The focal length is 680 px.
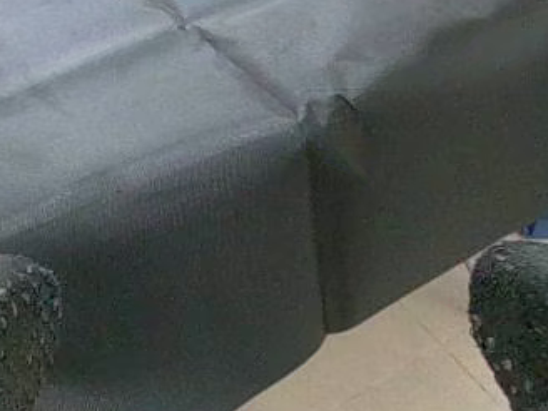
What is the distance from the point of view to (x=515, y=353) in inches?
3.57

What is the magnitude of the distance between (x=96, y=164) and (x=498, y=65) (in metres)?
0.170

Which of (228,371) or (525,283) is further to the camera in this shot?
(228,371)

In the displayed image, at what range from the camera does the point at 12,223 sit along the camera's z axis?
223 millimetres

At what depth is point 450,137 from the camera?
11.42 inches

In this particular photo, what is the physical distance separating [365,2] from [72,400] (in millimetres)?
206

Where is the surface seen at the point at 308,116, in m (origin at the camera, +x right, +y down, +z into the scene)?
(0.013, -0.034, 0.258)

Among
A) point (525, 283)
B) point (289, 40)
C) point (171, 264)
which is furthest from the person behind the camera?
point (289, 40)

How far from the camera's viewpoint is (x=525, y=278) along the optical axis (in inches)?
3.59

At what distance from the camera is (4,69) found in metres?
0.278

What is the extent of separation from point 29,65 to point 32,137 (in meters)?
0.046

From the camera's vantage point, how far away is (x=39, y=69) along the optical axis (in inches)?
10.89

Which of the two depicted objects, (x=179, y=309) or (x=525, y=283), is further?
(x=179, y=309)

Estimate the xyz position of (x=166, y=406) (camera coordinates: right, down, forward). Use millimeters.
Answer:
(-41, 77, 259)

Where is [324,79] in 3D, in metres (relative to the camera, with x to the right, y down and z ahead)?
(0.020, -0.050, 0.270)

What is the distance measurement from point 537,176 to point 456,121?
69mm

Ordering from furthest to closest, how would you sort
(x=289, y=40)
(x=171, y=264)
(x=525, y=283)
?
(x=289, y=40) → (x=171, y=264) → (x=525, y=283)

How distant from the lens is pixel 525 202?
338mm

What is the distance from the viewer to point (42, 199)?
9.01 inches

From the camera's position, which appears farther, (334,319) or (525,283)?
(334,319)

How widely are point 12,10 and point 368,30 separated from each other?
0.533ft

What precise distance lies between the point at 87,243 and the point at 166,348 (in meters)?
0.053

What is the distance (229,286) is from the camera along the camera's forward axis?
26.0cm
